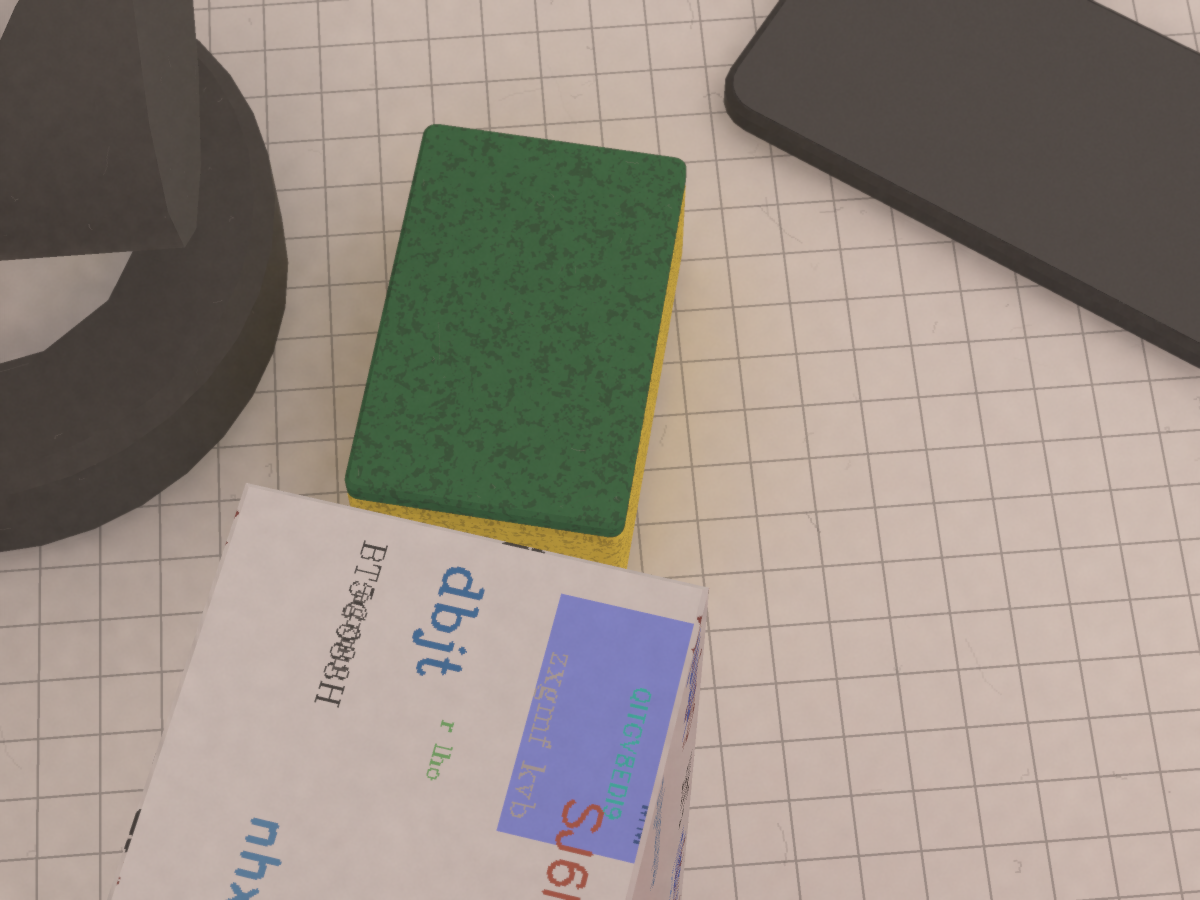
Seen from the camera, the point at column 993, row 362 lies at a depth of sixty centimetres.
Seen from the camera, the point at column 828, row 557 lies at a depth of fifty-eight centimetres.
Seen from the camera, the sponge @ column 522, row 342 lies at a depth of fifty-six centimetres.
Seen from the camera, the point at column 733, row 469 lies at a depth of fifty-nine centimetres.
Seen from the camera, the point at column 52, row 321 lies at a depth of fifty-five centimetres.
